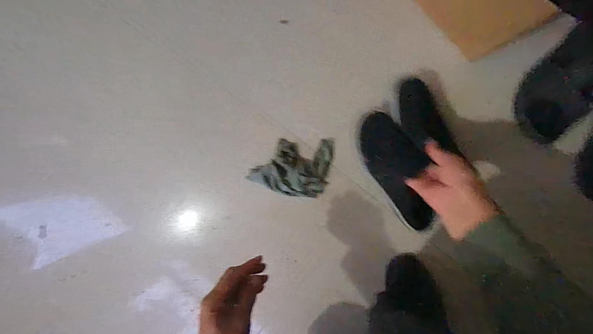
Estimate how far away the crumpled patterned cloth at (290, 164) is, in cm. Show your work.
Endpoints: (248, 170), (330, 170)
Physical size ≈ 18.7 cm
Size in pixels = 330 - 248 = 82 px
Focal length ≈ 250 px
Depth = focal length * physical size / size in pixels = 250 * 18.7 / 82 = 57.0 cm
